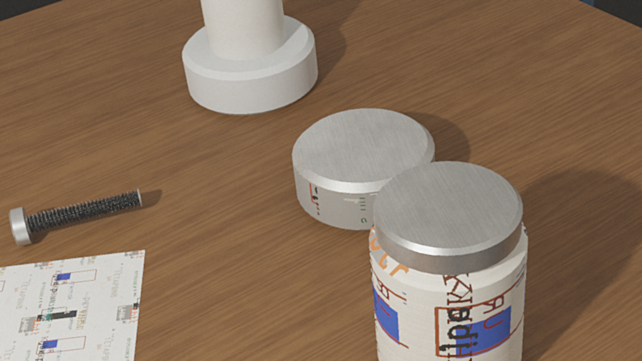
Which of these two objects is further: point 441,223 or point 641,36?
point 641,36

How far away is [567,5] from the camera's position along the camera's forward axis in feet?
2.465

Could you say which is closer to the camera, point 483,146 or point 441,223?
point 441,223

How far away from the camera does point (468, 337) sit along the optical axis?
413mm

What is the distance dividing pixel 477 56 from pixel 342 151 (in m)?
0.190

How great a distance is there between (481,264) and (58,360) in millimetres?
233

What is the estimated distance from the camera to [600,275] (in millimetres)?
507

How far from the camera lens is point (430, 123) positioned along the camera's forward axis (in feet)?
2.087

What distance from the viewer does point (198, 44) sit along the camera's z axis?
0.681m

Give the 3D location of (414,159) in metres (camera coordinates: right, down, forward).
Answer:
(0.054, -0.012, 0.546)

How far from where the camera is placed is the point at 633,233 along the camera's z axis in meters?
0.531

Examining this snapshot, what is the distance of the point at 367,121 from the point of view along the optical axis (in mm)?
582

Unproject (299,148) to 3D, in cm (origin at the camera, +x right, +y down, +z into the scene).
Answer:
(-1.3, -1.9, 56.5)

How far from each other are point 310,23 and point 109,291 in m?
0.320

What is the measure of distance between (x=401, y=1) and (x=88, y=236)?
0.346 metres

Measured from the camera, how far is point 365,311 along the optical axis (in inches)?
19.71
